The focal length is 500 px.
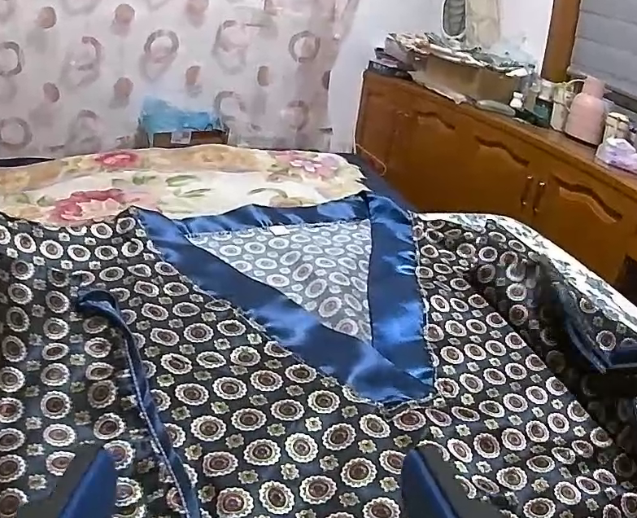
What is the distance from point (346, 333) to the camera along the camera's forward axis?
30.0cm

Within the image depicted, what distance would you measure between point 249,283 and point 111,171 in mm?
1097

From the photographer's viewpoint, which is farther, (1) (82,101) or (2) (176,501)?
(1) (82,101)

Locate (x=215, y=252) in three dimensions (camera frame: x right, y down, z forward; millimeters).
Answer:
(-75, -6, 364)

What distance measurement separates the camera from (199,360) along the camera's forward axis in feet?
0.846

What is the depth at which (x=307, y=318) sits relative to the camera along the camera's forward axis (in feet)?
1.003

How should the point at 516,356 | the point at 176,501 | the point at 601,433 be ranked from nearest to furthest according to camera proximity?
1. the point at 176,501
2. the point at 601,433
3. the point at 516,356

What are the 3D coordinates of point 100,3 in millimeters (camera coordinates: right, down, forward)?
(-830, -1059, 1692)

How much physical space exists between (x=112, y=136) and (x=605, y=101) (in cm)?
195.4

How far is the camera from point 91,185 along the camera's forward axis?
1186 millimetres

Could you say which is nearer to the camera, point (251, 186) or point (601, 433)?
point (601, 433)

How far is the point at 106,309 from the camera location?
10.59 inches

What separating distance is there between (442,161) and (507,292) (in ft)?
5.381

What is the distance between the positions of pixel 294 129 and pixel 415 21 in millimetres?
864

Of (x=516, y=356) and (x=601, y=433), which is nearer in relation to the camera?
(x=601, y=433)

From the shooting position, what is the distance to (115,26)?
1.764 m

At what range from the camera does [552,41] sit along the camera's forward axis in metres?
1.792

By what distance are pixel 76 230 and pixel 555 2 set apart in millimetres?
2114

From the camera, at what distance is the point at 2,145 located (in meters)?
1.741

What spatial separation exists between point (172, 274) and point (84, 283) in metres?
0.059

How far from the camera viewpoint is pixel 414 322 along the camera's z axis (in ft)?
1.059

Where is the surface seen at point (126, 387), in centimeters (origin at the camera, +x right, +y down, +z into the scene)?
(-9.4, 6.2, 22.7)

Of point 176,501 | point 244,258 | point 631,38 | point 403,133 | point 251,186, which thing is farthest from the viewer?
point 403,133
